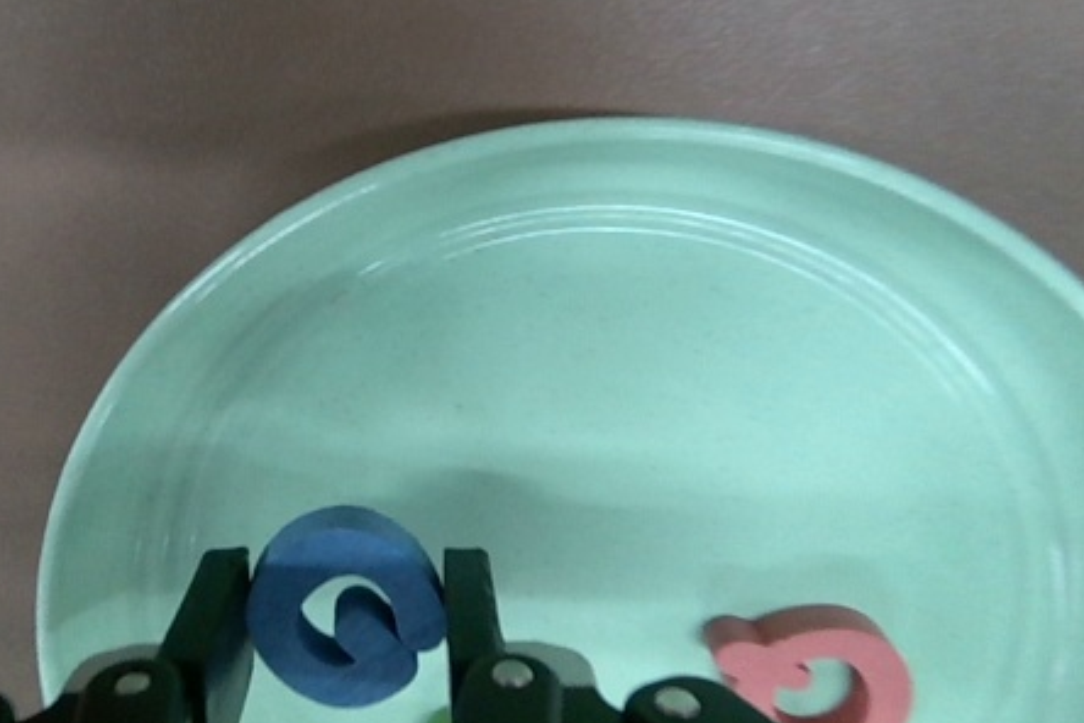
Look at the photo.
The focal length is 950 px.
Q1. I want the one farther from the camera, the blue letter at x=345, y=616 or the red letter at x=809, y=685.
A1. red letter

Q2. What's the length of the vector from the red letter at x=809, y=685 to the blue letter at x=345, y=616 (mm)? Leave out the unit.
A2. 91

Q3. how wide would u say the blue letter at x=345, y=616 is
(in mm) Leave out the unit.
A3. 30

